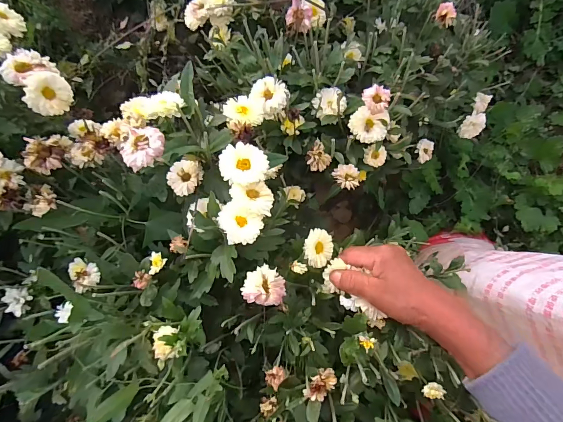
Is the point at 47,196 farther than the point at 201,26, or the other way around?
the point at 201,26

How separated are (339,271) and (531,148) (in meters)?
0.579

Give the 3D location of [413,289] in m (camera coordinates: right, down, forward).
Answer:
(0.120, 0.071, 0.301)

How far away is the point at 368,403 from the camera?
358 mm

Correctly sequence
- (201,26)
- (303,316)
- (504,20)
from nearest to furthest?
(303,316)
(201,26)
(504,20)

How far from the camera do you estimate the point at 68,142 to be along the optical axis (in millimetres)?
403

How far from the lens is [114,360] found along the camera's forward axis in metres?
0.311

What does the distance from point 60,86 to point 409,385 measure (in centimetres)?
47.5

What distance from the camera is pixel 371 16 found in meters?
0.482

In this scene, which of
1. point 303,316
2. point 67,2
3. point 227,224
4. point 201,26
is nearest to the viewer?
point 227,224

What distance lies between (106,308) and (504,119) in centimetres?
80.8

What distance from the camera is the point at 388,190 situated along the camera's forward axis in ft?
2.440

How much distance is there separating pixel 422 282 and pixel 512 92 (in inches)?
30.09

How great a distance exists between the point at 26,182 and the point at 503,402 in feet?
1.622

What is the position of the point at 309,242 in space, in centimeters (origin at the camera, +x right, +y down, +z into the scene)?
(2.8, 3.2, 34.1)

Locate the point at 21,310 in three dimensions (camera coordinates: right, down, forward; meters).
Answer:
(-0.285, 0.109, 0.389)

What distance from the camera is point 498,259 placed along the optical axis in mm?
432

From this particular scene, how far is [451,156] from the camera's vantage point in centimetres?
71.3

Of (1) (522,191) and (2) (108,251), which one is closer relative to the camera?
(2) (108,251)

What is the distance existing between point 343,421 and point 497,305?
0.721 feet

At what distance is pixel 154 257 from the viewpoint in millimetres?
367

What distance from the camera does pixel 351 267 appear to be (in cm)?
34.0

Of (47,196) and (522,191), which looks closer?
(47,196)
